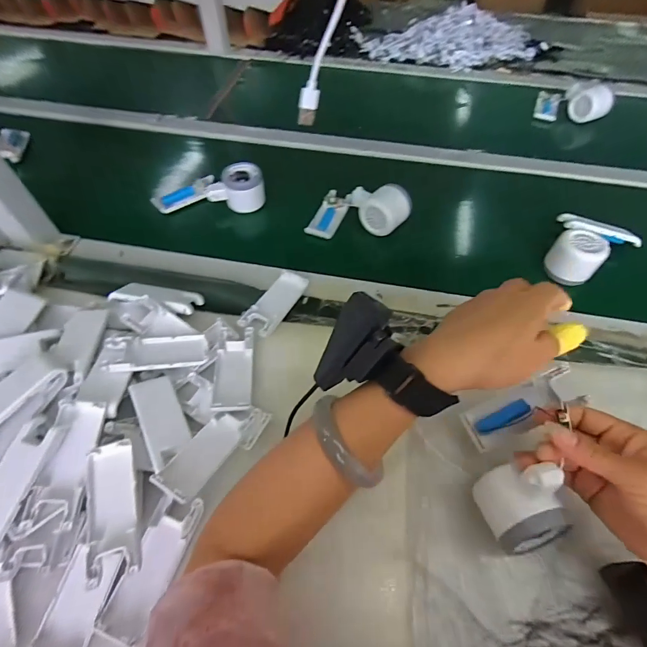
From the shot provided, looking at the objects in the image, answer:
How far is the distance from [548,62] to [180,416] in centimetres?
114.5

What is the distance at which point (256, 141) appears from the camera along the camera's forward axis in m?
0.691

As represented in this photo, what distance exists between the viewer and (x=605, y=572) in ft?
1.031

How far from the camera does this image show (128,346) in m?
0.392

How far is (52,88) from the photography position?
1.078 metres

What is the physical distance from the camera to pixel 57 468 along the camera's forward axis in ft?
1.068

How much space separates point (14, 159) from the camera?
621 millimetres

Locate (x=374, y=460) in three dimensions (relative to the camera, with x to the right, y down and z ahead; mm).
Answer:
(38, 102, 277)

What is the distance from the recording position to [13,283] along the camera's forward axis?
44.2 cm

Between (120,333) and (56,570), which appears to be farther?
(120,333)

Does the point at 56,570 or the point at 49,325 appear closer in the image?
the point at 56,570

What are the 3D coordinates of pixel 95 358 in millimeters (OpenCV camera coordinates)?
(-237, 37, 387)

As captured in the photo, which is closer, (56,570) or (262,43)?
(56,570)

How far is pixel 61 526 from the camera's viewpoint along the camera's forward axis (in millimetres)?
305

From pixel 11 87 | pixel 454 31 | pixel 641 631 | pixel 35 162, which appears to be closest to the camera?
pixel 641 631

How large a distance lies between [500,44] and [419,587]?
112.1 centimetres

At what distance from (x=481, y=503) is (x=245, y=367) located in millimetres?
257

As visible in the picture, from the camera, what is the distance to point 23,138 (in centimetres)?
66.6

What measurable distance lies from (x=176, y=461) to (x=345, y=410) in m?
0.172

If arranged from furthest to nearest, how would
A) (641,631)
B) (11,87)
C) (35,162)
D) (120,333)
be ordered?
(11,87)
(35,162)
(120,333)
(641,631)

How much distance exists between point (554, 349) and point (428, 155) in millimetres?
521

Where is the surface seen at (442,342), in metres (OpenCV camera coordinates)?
(0.084, 0.014, 0.262)

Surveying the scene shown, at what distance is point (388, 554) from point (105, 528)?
0.765 ft
